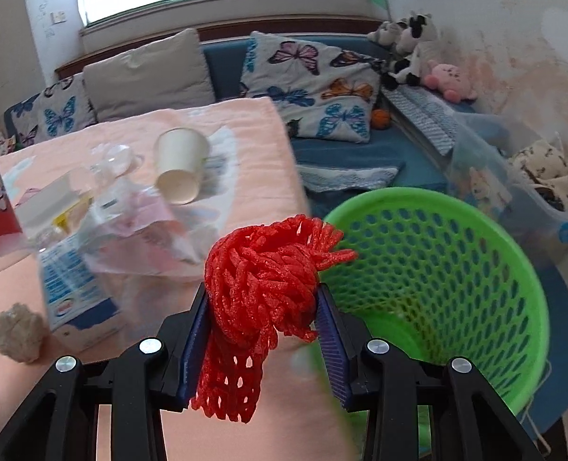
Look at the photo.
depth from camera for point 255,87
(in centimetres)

about 109.9 centimetres

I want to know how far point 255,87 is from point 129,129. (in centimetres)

about 73.3 centimetres

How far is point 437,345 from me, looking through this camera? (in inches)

about 14.7 inches

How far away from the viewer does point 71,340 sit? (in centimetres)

about 17.6 centimetres

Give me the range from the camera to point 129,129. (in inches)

about 20.0 inches

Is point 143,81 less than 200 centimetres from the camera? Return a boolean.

true

